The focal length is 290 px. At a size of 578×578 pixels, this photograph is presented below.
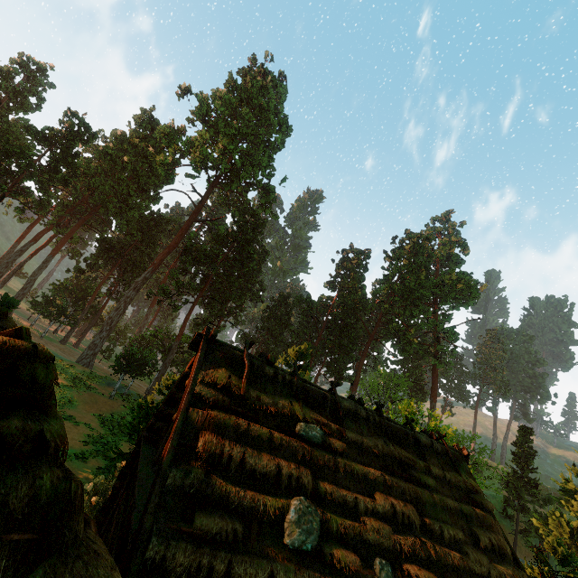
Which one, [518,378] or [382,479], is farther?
[518,378]

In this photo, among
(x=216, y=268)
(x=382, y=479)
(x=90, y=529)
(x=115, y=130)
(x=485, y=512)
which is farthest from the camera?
(x=115, y=130)

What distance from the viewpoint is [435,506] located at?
9.20 meters

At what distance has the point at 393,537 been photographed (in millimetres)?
7387

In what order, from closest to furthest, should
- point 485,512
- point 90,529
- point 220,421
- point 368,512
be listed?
point 90,529, point 220,421, point 368,512, point 485,512

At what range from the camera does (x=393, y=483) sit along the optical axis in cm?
881

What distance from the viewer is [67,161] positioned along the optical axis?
113 ft

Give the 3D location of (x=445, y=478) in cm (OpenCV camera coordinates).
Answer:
(589, 711, 1087)

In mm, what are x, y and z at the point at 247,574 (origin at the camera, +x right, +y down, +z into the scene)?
(-731, 4972, 5027)

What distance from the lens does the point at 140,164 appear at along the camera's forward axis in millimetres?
41812

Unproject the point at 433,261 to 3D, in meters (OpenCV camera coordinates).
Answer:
(32.60, -6.20, 65.00)

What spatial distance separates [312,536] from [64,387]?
92.4ft

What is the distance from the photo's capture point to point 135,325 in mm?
70125

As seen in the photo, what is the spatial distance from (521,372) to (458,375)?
15492 mm

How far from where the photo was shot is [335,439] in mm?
8844

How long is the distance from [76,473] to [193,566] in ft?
48.5

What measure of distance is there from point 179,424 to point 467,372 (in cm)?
8315

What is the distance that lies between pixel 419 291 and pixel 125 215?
48.6 m

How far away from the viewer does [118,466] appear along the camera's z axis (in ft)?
52.5

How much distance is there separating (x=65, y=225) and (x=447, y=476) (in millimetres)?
57211

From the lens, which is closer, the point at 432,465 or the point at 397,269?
the point at 432,465

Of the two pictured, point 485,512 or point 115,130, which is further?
point 115,130

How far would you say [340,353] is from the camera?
4650cm
